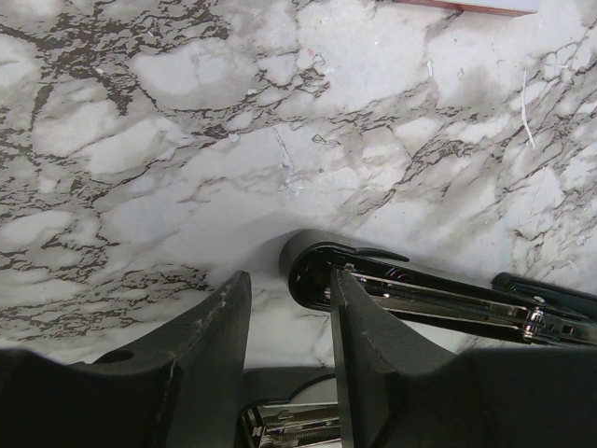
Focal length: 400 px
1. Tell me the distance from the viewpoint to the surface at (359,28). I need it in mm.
Approximately 155 mm
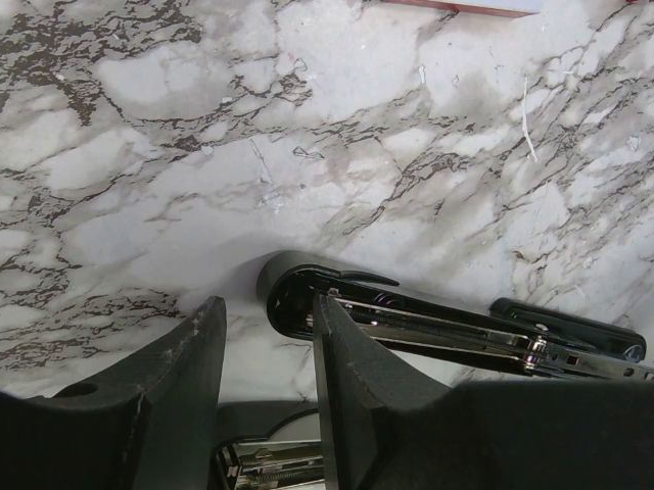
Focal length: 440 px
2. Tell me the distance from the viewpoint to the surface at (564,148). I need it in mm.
Approximately 227 mm
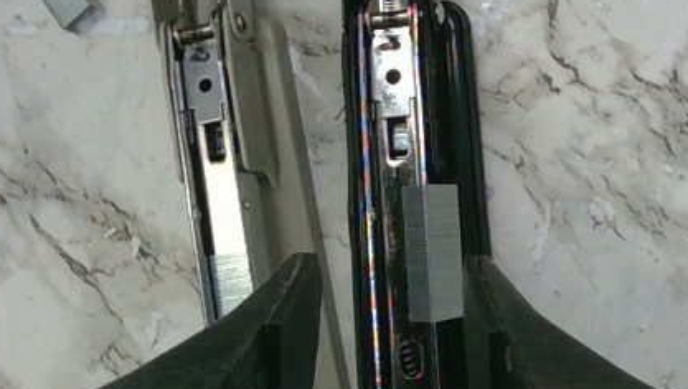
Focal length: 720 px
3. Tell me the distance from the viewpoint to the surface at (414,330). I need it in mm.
Approximately 189 mm
